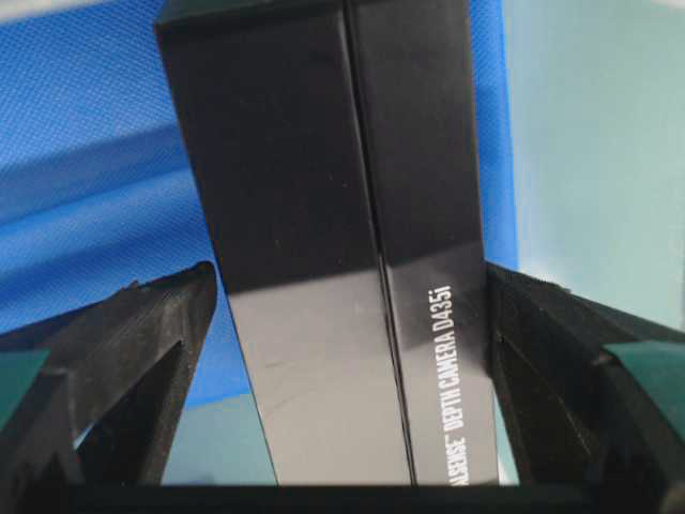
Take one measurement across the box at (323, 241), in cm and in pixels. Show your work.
Actual span ≈ 5.2 cm
Endpoints: (214, 249), (482, 231)
Span in pixels = √((482 - 214)² + (249 - 231)²) = 269 px
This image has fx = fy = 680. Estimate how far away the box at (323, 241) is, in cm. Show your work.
Distance = focal length × actual span / span in pixels = 680 × 5.2 / 269 = 13.1 cm
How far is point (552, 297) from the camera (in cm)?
13.0
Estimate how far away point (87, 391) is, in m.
0.110
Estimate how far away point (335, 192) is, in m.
0.125
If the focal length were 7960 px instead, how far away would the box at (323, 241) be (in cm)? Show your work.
Distance = focal length × actual span / span in pixels = 7960 × 5.2 / 269 = 153.9 cm
